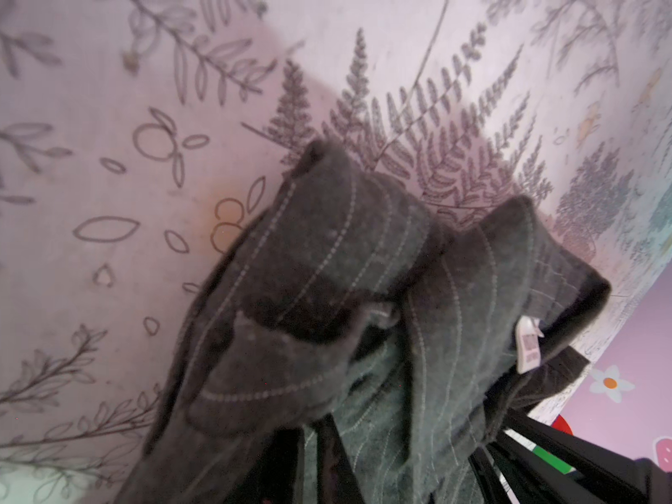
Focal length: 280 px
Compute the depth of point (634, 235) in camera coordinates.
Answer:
29.0 cm
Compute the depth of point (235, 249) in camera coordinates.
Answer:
6.6 cm
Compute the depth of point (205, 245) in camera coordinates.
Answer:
6.2 cm
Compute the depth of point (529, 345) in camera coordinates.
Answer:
12.5 cm
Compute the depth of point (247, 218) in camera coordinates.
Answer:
6.5 cm
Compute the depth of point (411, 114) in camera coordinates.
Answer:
8.1 cm
